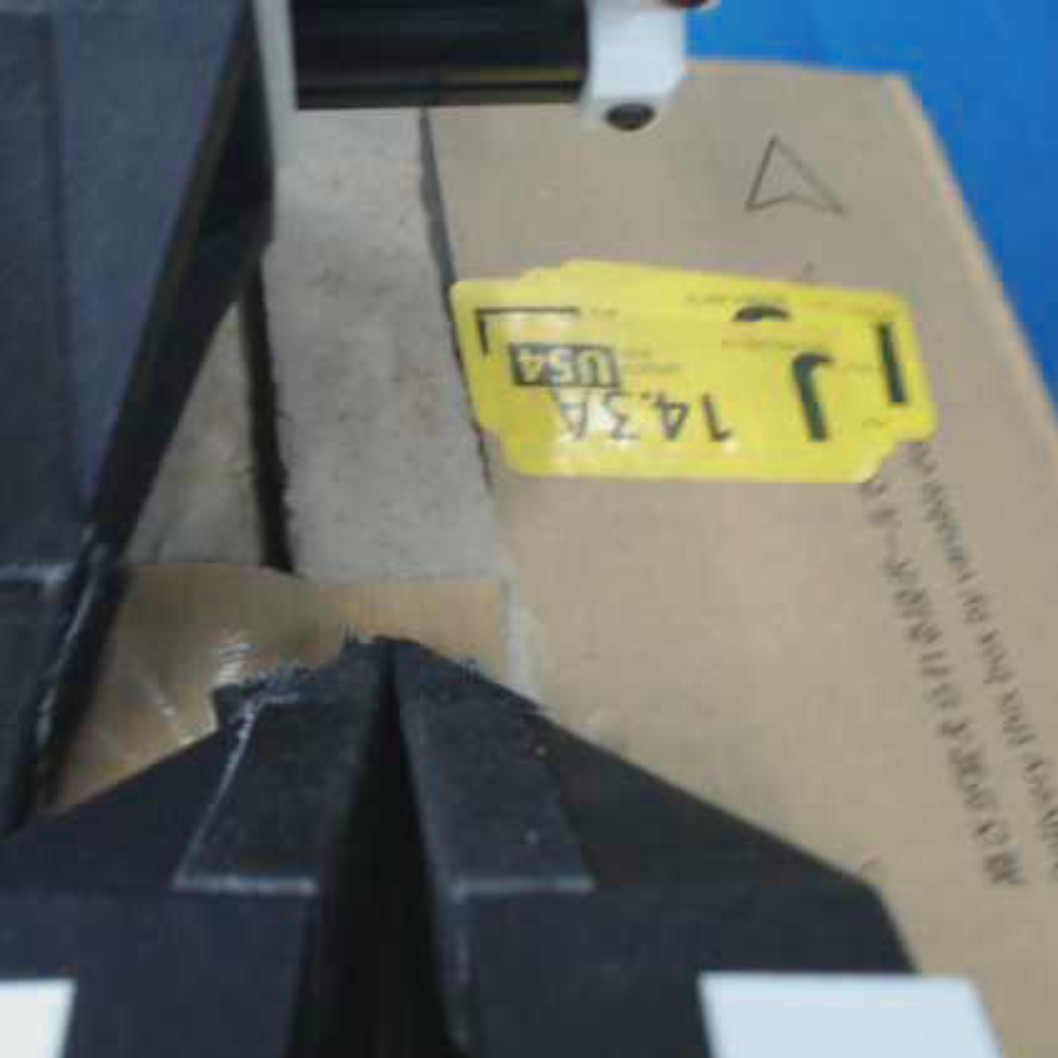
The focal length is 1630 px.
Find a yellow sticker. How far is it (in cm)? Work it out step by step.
Pixel: (609, 370)
Edges: (466, 365), (923, 377)
Span in pixels = √((923 - 466)² + (377 - 365)²) = 457 px
True span ≈ 6.1 cm
Distance = focal length · true span / span in pixels = 1630 · 6.1 / 457 = 21.8 cm
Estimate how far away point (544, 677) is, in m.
0.179
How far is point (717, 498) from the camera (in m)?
0.197
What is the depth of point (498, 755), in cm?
12.2
